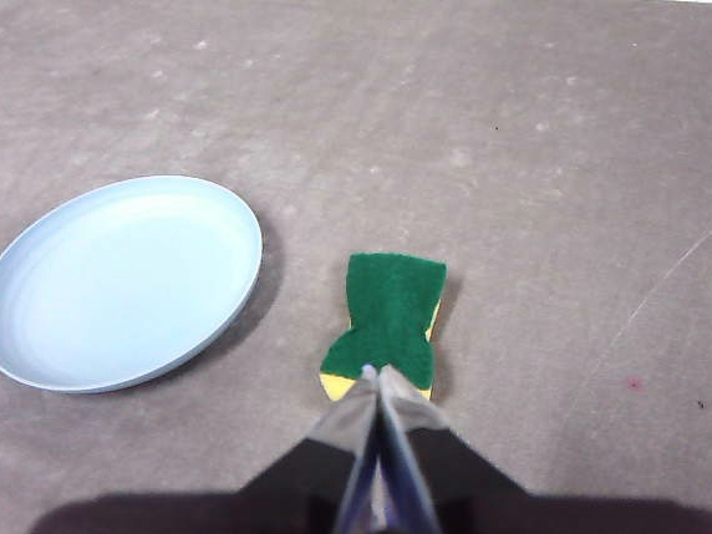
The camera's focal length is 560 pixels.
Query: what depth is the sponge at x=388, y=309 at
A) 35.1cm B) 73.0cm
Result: A
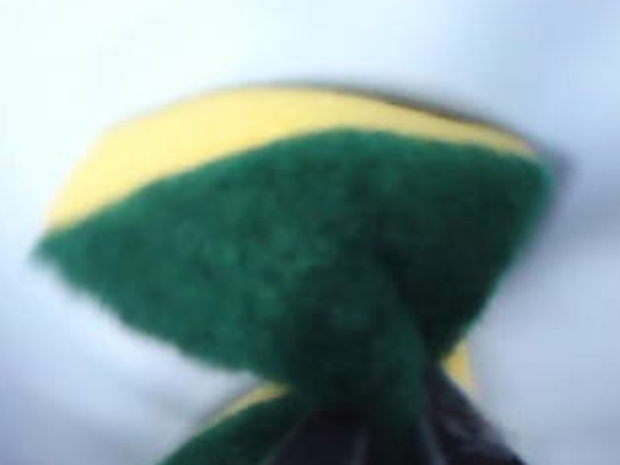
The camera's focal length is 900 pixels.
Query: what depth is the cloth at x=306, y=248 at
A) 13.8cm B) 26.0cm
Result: A
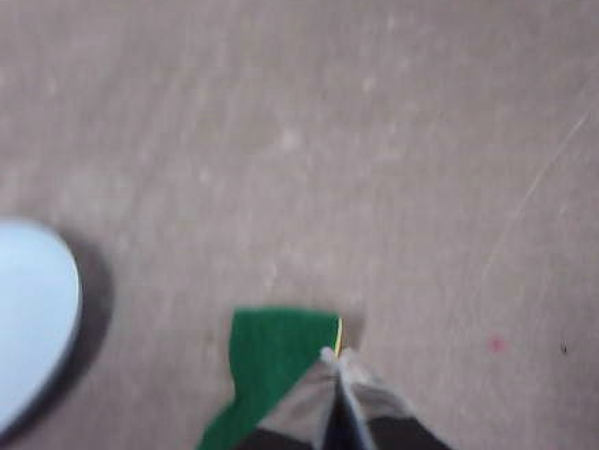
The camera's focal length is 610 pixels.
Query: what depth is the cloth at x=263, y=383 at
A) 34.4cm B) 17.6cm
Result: A
